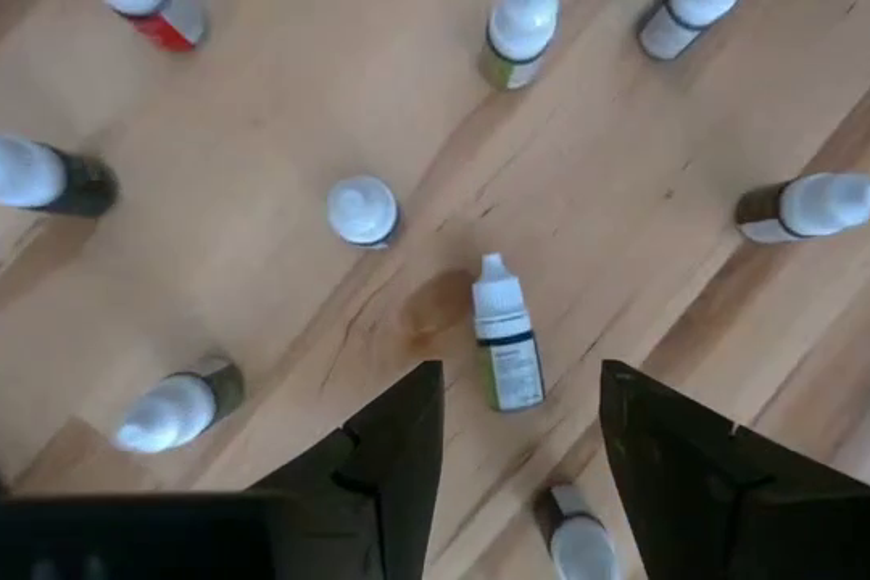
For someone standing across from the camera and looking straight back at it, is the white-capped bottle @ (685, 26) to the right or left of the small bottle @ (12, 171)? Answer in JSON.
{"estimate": "left"}
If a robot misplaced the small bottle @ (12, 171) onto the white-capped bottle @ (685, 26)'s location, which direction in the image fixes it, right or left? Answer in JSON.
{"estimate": "left"}
